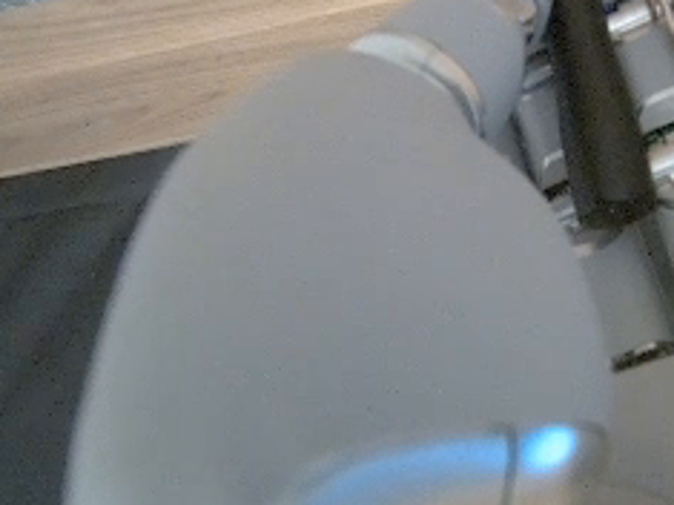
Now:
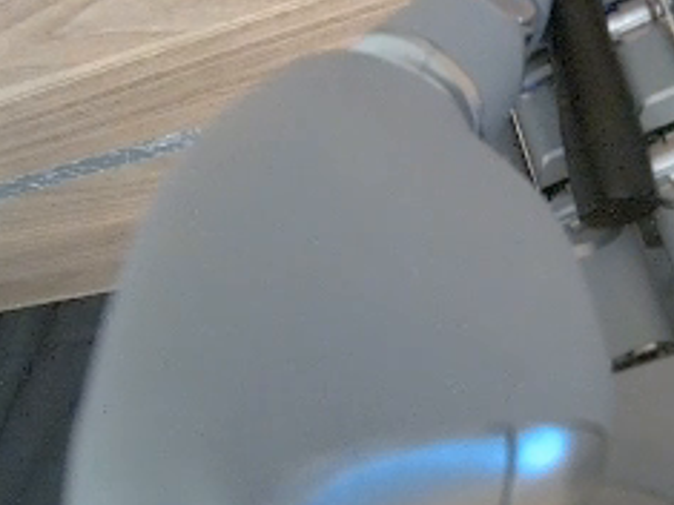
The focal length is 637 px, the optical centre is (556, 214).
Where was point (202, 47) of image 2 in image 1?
out of view
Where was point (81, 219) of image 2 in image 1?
[16, 67]
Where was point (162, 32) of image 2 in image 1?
out of view
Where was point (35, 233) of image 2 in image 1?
out of view
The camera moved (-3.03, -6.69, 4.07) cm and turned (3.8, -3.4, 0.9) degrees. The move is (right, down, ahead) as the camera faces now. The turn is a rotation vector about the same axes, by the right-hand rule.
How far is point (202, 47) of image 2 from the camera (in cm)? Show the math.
In image 1: out of view, so can't triangulate
Estimated depth ≈ 28.7 cm
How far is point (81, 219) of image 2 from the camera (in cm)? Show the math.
In image 1: (16, 67)
Lens distortion: small, but non-square pixels can throw off triangulation
Estimated depth ≈ 47.5 cm
